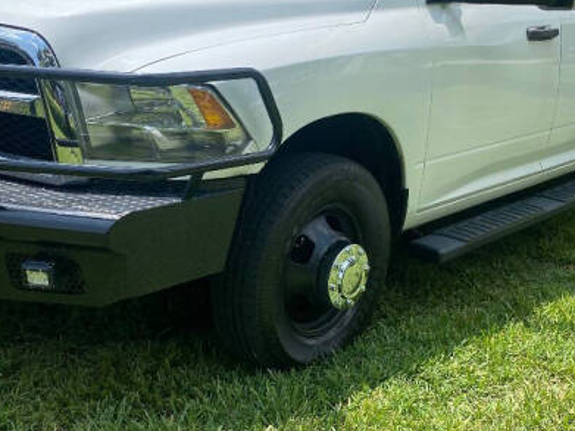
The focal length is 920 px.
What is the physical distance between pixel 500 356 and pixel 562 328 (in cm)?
46

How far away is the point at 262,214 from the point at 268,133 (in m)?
0.30

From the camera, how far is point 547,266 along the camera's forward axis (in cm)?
468

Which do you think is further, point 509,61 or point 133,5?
point 509,61

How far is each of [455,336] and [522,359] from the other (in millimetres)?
290

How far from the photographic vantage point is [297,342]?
330 cm

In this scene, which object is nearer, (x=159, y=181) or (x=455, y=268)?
(x=159, y=181)

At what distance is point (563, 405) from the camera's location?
318 cm

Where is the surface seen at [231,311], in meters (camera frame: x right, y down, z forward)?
(-0.18, 0.31, 3.09)

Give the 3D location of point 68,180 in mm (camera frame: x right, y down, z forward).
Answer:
(-648, -105, 2734)

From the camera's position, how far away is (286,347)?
10.6 feet

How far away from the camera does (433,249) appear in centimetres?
368

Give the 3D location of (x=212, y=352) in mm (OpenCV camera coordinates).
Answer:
(-277, 501, 3465)

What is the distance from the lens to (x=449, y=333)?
3717 millimetres

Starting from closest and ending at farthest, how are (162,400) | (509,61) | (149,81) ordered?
(149,81)
(162,400)
(509,61)

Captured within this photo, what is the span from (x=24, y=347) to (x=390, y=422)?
1363 millimetres

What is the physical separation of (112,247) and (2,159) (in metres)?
0.42

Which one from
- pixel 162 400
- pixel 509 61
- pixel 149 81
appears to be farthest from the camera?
pixel 509 61

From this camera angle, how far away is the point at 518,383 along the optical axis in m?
3.34

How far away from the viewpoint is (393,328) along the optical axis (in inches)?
148

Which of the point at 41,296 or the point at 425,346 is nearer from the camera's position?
the point at 41,296

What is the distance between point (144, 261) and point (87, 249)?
6.5 inches

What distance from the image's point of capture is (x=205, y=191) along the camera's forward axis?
9.14 ft
